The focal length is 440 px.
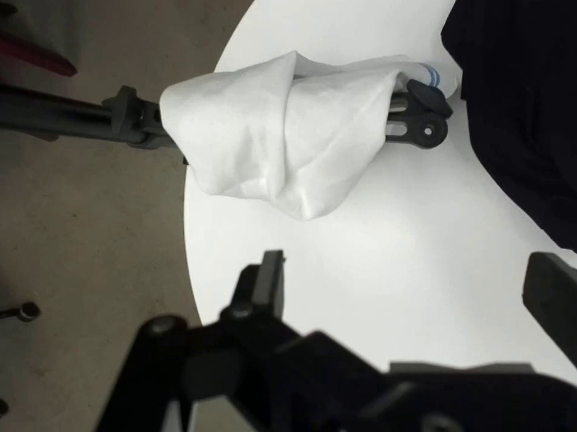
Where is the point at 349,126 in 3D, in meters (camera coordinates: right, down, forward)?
(0.042, -0.061, 0.298)

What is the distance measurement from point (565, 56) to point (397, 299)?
33.9 cm

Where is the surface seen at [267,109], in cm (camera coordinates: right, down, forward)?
(-1.5, -7.6, 31.4)

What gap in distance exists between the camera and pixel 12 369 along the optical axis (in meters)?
1.67

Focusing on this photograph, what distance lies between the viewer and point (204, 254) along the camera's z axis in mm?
649

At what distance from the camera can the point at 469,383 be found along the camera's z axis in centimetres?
9.1

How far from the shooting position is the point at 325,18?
0.56 m

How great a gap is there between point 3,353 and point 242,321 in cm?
192.6

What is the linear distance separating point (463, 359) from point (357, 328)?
14.2cm

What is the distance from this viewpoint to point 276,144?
1.040ft

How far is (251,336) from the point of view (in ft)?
0.35

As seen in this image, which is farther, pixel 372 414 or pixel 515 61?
pixel 515 61

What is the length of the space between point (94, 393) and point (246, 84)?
1600 millimetres

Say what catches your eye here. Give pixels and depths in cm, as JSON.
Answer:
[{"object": "white cloth", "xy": [271, 132], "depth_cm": 31.5}]

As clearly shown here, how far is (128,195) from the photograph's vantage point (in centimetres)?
148.8

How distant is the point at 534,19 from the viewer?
0.44 metres

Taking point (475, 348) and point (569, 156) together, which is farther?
point (475, 348)

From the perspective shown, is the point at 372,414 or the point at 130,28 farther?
the point at 130,28
